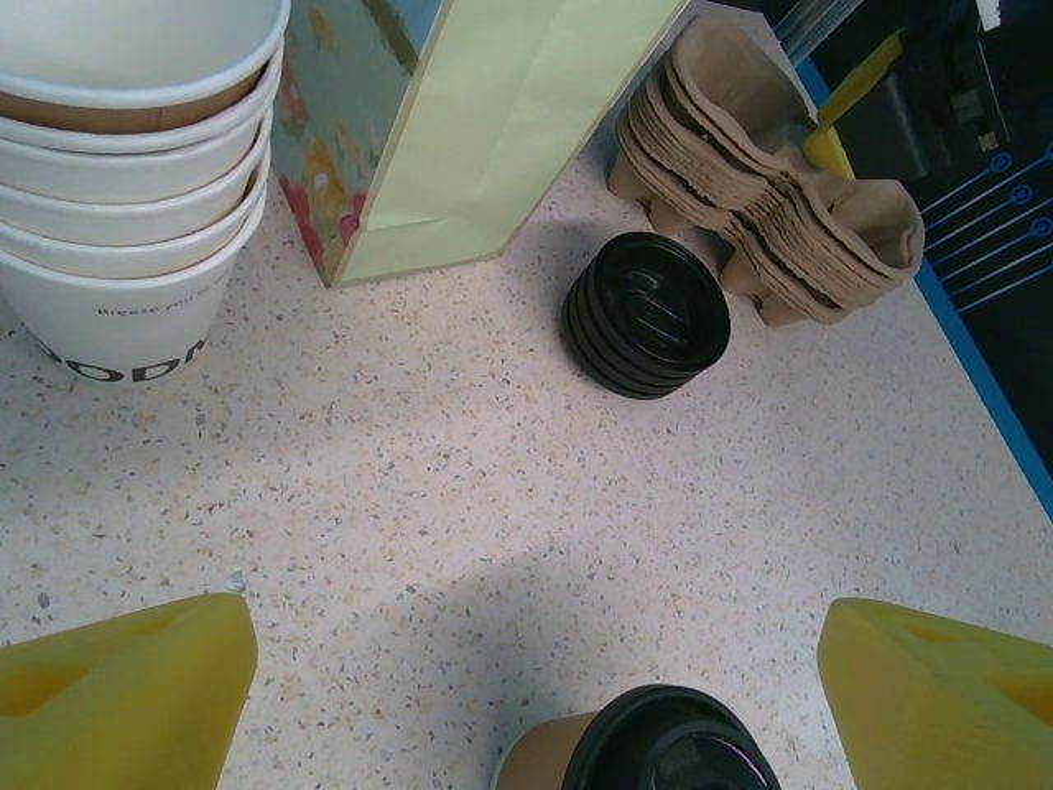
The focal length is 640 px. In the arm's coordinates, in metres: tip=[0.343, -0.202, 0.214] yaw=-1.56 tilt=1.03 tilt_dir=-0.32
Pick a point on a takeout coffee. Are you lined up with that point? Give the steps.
Takeout coffee: at (658, 759)
Going straight down, the gripper lands at: (294, 685)
Error right in the picture ≈ 0.096 m
Error up in the picture ≈ -0.023 m
Picture right, in the arm's axes = (cos(yaw), sin(yaw)) = (cos(-1.56), sin(-1.56)) = (0.011, -1.000)
Picture up, in the arm's axes = (-sin(yaw), cos(yaw)) = (1.000, 0.011)
Move = error right · picture right + error up · picture up = 0.096 · (0.011, -1.000) + (-0.023) · (1.000, 0.011) = (-0.022, -0.096) m
New position = tip + move = (0.343, -0.202) + (-0.022, -0.096) = (0.321, -0.298) m
Length of the move = √((-0.022)² + (-0.096)²) = 0.098 m
Lined up (within 0.02 m)? 0.098 ≥ 0.02, so no
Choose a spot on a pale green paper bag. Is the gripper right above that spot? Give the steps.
Pale green paper bag: at (496, 116)
Going straight down, the gripper lands at: (294, 685)
Error right in the picture ≈ 0.023 m
Error up in the picture ≈ 0.204 m
Picture right, in the arm's axes = (cos(yaw), sin(yaw)) = (cos(-1.56), sin(-1.56)) = (0.011, -1.000)
Picture up, in the arm's axes = (-sin(yaw), cos(yaw)) = (1.000, 0.011)
Move = error right · picture right + error up · picture up = 0.023 · (0.011, -1.000) + 0.204 · (1.000, 0.011) = (0.204, -0.021) m
New position = tip + move = (0.343, -0.202) + (0.204, -0.021) = (0.547, -0.223) m
Length of the move = √(0.204² + (-0.021)²) = 0.205 m
Lined up (within 0.02 m)? 0.205 ≥ 0.02, so no
